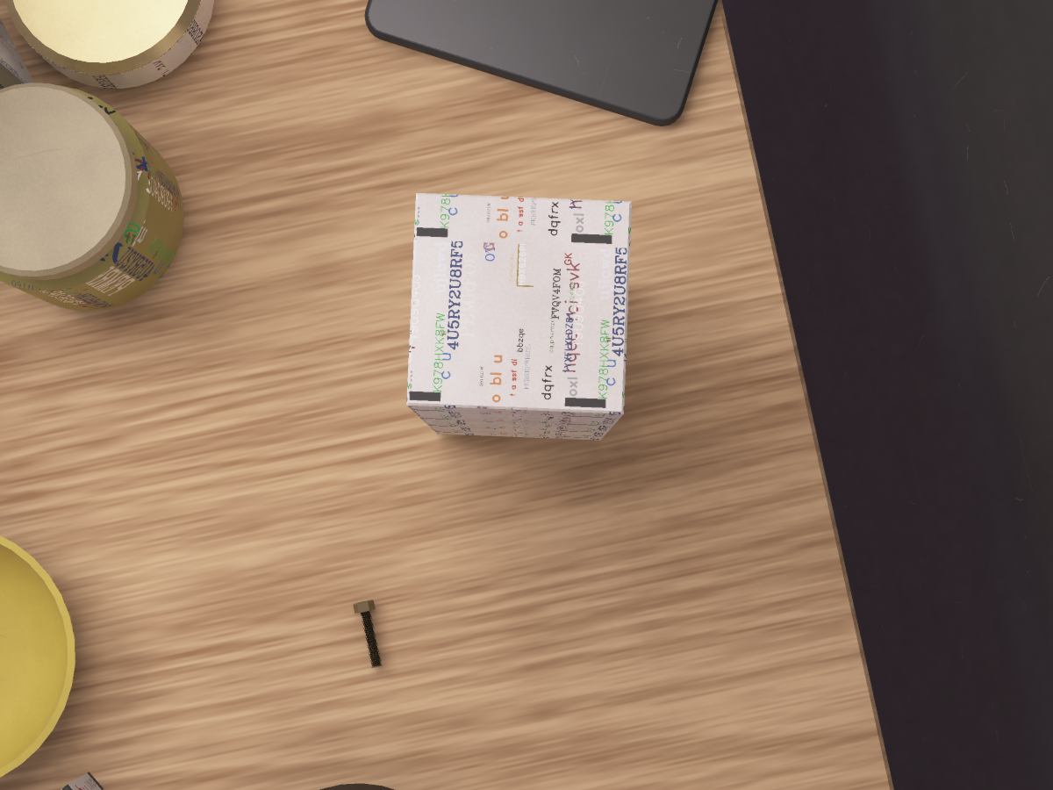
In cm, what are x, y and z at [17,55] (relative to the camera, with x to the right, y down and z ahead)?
(-21.8, -14.5, 81.3)

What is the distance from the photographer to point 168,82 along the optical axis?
82.3cm

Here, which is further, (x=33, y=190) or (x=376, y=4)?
(x=376, y=4)

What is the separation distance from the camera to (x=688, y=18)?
816mm

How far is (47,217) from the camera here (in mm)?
719

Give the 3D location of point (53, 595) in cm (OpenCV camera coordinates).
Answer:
(-19.4, 8.2, 77.7)

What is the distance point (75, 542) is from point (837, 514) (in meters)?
0.640

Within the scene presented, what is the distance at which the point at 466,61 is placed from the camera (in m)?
0.815

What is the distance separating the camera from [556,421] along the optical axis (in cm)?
67.2

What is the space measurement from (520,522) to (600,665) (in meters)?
0.070

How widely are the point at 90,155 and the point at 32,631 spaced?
212mm

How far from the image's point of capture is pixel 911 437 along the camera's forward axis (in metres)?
1.010

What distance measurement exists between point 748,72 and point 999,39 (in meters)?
0.590

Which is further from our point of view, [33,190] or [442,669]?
[442,669]

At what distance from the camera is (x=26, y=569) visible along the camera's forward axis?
791 mm

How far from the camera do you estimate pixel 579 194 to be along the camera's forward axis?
81.9 centimetres

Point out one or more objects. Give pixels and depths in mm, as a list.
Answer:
- box (519, 315): 609 mm
